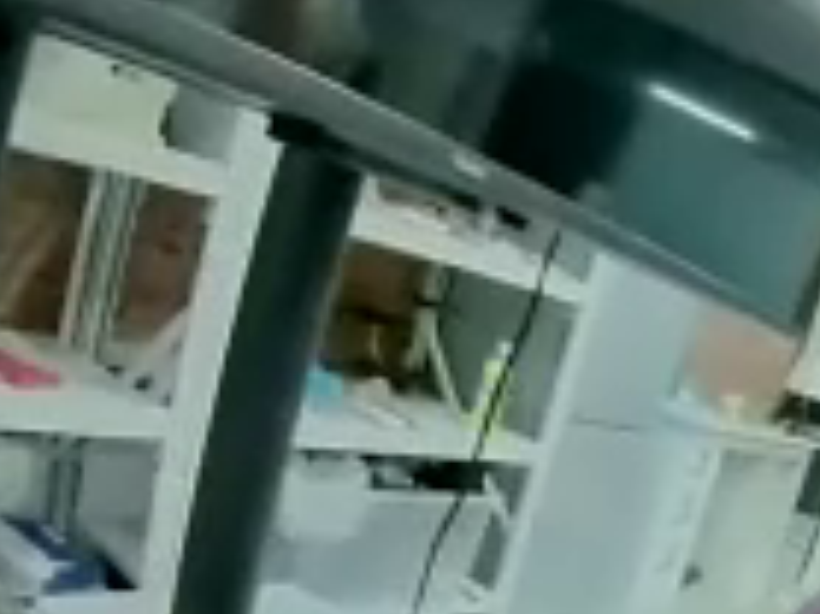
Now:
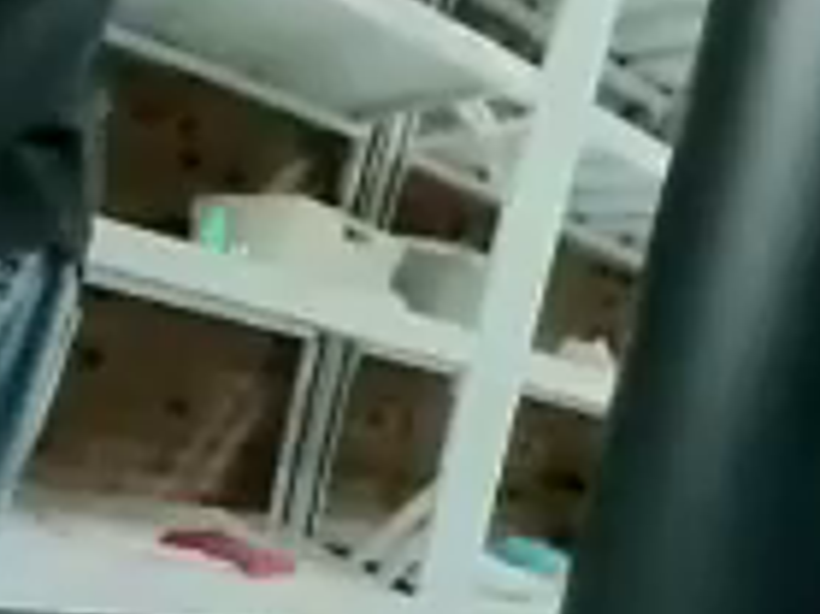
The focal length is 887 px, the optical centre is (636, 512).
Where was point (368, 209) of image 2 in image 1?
[137, 52]
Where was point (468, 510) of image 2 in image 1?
[212, 327]
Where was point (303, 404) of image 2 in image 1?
[91, 234]
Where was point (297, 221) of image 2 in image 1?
[77, 64]
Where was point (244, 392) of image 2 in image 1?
[36, 221]
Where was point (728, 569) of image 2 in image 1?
out of view
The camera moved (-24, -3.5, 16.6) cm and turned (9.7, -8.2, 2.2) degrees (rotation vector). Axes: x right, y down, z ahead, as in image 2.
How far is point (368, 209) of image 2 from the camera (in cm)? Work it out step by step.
Same point in image 1: (137, 52)
Lens distortion: too large to triangulate
Depth ≈ 173.4 cm
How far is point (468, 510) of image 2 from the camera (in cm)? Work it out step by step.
Same point in image 1: (212, 327)
Lens distortion: too large to triangulate
Depth ≈ 137.0 cm
